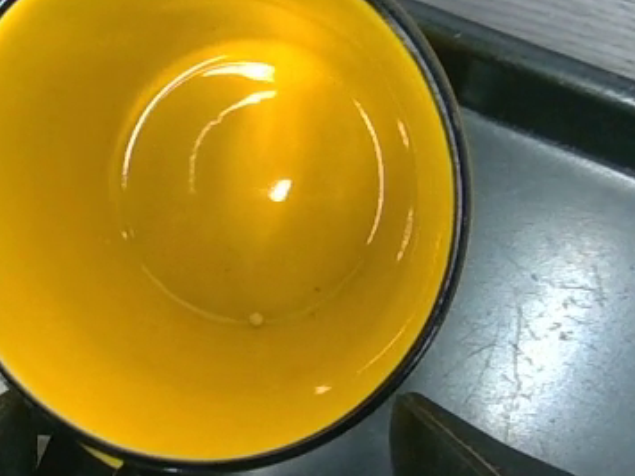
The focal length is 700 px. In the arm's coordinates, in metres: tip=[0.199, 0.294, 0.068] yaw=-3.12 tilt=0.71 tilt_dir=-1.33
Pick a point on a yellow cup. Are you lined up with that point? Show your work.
Yellow cup: at (198, 155)
Going straight down, the gripper lands at: (212, 407)
Offset right in the image ≈ -0.009 m
Offset up in the image ≈ 0.053 m
Image right, in the arm's axes = (cos(yaw), sin(yaw)) = (cos(-3.12), sin(-3.12)) = (-1.000, -0.022)
Image up, in the arm's axes = (-sin(yaw), cos(yaw)) = (0.022, -1.000)
Move = offset right × image right + offset up × image up = -0.009 × (-1.000, -0.022) + 0.053 × (0.022, -1.000) = (0.010, -0.053) m
Goal = tip + move = (0.199, 0.294) + (0.010, -0.053) = (0.209, 0.241) m
Length of the move = √(0.010² + (-0.053)²) = 0.054 m
Lined up (within 0.02 m)? 0.054 ≥ 0.02, so no
